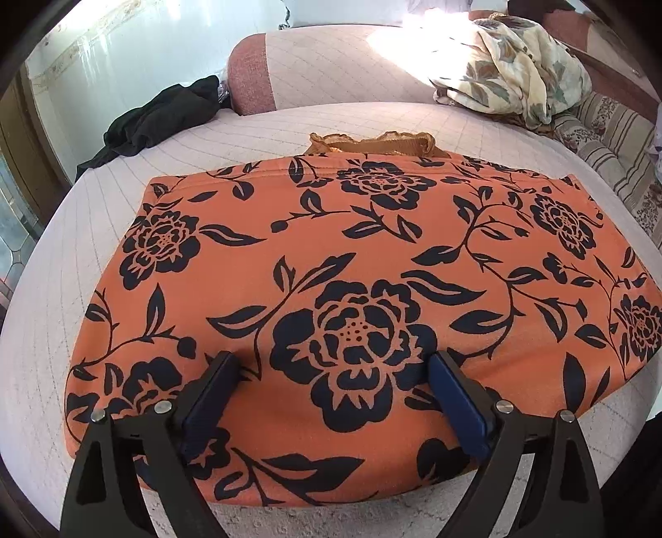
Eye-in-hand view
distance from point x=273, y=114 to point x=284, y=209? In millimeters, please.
385 mm.

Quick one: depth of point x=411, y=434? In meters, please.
0.083 m.

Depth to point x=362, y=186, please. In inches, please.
7.2 in.

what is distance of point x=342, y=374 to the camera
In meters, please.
0.101 m.

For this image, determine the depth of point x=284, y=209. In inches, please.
6.7 in.

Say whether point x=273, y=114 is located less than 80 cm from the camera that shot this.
Yes.

